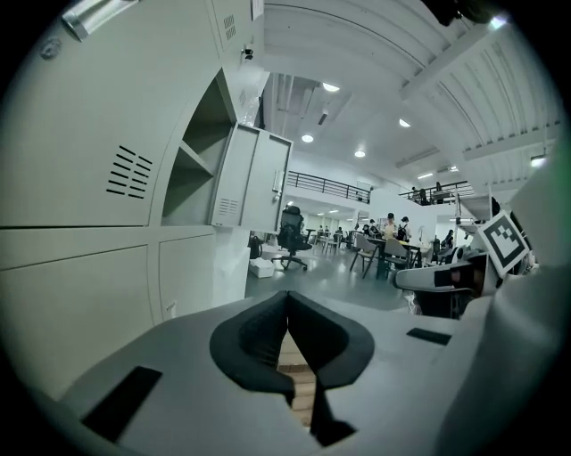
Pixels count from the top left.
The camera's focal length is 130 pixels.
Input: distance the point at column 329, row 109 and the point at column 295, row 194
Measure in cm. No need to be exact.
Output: Approximately 385 centimeters.
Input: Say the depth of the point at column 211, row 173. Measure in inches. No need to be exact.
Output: Approximately 19 inches.
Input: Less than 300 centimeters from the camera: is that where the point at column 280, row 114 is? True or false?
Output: False.
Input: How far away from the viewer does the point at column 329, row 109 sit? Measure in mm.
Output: Approximately 3764 millimeters.
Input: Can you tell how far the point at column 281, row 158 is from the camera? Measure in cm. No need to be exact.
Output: Approximately 56 centimeters.
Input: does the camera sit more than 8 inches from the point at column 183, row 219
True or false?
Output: True.
